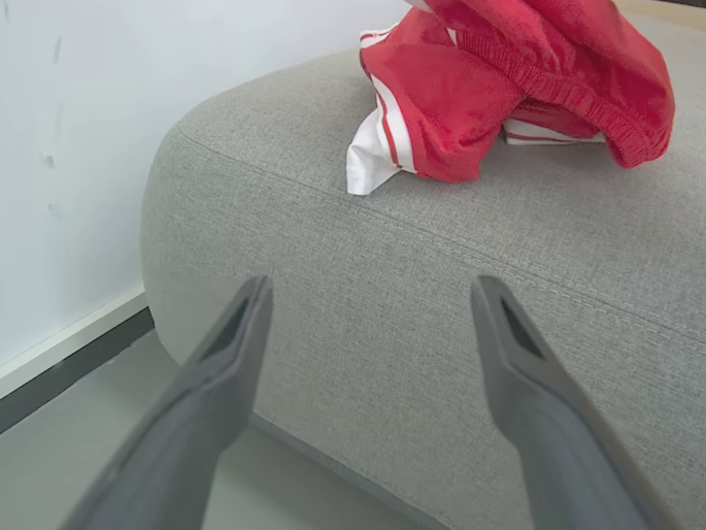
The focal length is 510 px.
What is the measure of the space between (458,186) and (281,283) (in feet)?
0.442

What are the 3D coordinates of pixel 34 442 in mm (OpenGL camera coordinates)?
(-318, -178, -495)

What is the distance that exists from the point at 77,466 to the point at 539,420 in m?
0.530

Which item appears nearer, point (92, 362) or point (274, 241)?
point (274, 241)

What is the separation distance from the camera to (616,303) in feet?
0.879

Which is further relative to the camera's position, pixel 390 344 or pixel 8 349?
pixel 8 349

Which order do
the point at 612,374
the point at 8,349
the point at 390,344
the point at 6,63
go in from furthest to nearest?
the point at 8,349, the point at 6,63, the point at 390,344, the point at 612,374

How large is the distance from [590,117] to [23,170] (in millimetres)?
455

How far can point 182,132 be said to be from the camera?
1.270ft

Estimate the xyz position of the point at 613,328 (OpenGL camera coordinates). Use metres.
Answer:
(0.143, -0.034, -0.266)

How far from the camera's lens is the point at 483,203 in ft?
1.008

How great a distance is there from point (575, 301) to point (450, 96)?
13.9 cm

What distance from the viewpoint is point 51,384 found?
0.531m

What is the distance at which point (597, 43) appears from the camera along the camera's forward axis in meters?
0.261

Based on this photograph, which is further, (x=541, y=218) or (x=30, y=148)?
(x=30, y=148)

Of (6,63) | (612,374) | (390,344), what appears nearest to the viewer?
(612,374)

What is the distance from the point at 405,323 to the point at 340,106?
17.9 centimetres

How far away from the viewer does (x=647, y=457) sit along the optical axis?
0.261 metres

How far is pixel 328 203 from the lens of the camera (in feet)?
1.073

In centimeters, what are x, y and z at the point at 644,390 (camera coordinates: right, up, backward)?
(15.7, -6.7, -25.9)

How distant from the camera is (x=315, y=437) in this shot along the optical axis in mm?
395

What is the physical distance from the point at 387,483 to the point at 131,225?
1.289ft

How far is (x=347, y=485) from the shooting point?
49.6 cm
